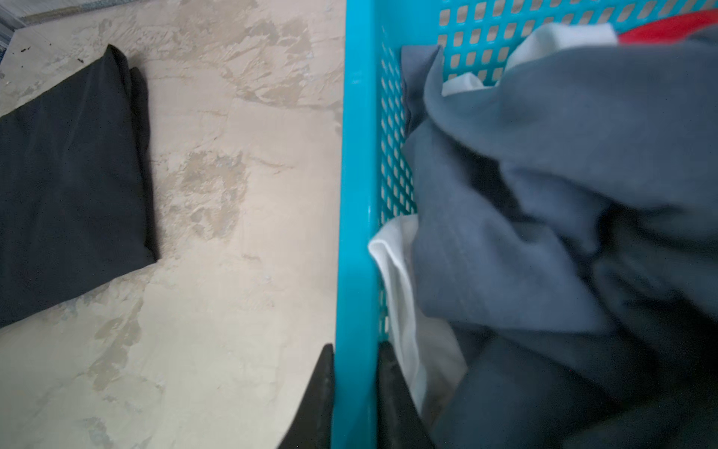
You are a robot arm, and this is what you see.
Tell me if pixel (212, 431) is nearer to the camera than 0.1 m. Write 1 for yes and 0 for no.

0

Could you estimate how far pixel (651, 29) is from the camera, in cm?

~14.8 cm.

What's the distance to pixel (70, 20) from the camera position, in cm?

~34.5 cm.

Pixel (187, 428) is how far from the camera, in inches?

~7.5 in.

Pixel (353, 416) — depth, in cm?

~7.8 cm.

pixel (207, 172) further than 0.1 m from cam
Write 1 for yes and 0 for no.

1

